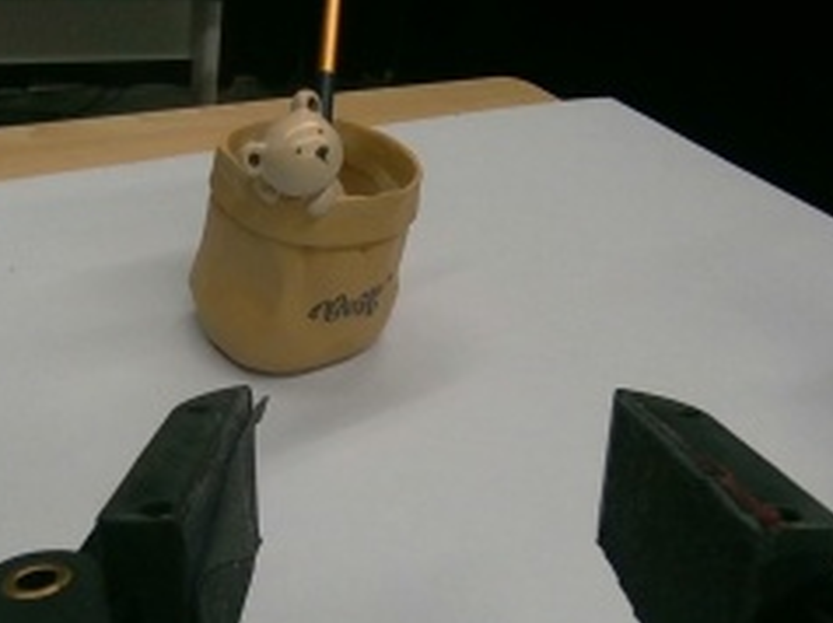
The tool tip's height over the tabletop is twelve centimetres.
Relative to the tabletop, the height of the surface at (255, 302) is three centimetres.
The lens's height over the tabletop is twenty centimetres.
